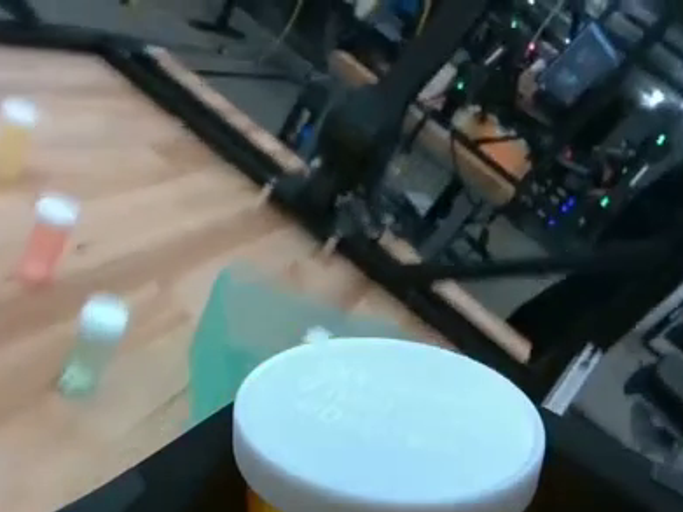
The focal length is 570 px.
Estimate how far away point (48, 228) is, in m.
0.372
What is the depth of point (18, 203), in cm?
45.8
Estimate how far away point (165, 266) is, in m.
0.509
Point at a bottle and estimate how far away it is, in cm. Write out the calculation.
Position in the image: (56, 208)
Edges: (36, 284), (61, 197)
Apparent size = sqrt((61 - 36)^2 + (284 - 197)^2) = 91 px
Real size: about 6.6 cm
Distance from the camera = focal length * real size / apparent size = 570 * 6.6 / 91 = 41.3 cm
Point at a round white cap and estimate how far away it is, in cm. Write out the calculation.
Position in the image: (390, 434)
Edges: (234, 443), (544, 443)
Apparent size = 544 - 234 = 310 px
Real size: about 4.3 cm
Distance from the camera = focal length * real size / apparent size = 570 * 4.3 / 310 = 7.9 cm
